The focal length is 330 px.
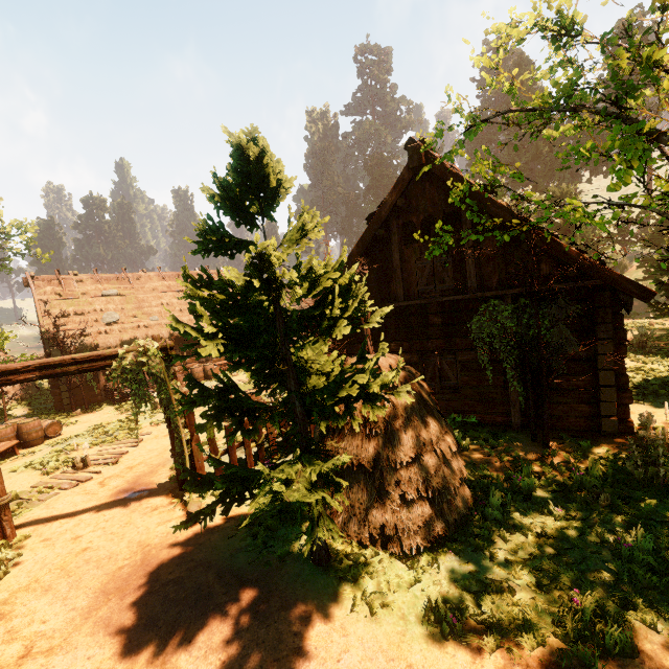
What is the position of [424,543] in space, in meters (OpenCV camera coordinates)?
(1.48, 3.42, 5.49)

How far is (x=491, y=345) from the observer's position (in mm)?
9102

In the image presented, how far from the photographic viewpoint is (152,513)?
7.36 metres

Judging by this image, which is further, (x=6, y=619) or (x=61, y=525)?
(x=61, y=525)

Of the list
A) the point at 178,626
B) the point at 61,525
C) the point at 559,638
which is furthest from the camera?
the point at 61,525

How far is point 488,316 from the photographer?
8.98 m

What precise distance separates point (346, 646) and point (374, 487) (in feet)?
6.70

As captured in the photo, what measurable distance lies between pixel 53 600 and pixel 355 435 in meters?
5.57

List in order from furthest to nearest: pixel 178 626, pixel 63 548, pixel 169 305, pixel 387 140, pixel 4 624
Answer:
pixel 387 140
pixel 169 305
pixel 63 548
pixel 4 624
pixel 178 626

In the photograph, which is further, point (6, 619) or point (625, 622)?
point (6, 619)

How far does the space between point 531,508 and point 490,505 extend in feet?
2.60

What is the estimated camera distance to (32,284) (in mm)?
19984

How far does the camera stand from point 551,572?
493 cm

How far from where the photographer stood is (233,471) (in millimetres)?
5172

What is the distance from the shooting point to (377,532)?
18.3 feet

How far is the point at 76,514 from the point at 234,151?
8.83 meters

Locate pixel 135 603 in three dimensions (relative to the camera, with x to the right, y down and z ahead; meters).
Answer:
(-3.06, 4.13, 5.14)

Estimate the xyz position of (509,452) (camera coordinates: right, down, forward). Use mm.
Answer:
(4200, 2821, 8023)

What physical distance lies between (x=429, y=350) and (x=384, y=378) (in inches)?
244

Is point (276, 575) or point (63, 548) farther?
point (63, 548)

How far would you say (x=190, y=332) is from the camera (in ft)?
12.4

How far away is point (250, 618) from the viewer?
4.56 meters

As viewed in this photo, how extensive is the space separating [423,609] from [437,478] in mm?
1861
